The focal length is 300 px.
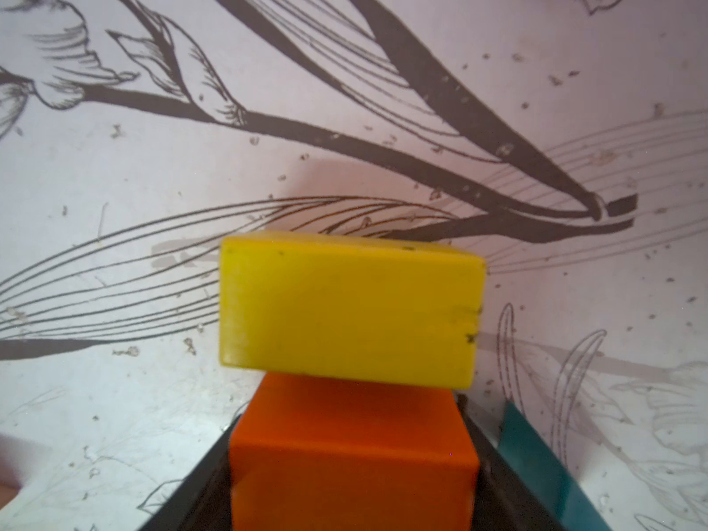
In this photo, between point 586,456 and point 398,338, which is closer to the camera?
point 398,338

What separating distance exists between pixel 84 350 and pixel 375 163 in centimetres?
11.7

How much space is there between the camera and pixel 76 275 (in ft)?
0.328

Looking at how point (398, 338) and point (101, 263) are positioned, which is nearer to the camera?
point (398, 338)

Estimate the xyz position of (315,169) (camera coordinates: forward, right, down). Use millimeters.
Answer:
(93, -12, -28)

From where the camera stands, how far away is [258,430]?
74 mm

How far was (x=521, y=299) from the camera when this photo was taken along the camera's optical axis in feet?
0.319

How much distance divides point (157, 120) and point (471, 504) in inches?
5.20

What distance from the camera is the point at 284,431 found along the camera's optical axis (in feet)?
0.245

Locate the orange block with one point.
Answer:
[353, 473]

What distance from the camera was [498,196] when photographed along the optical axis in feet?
0.304

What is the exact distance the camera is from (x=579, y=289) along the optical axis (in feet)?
0.316

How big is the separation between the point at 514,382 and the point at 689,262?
0.063 meters

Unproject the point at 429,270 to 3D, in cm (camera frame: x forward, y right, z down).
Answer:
(6.9, 1.7, 0.1)

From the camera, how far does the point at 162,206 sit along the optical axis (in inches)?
3.77

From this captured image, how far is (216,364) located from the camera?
0.104 metres

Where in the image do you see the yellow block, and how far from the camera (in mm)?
[351, 312], 70 mm

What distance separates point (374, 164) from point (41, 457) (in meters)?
0.157
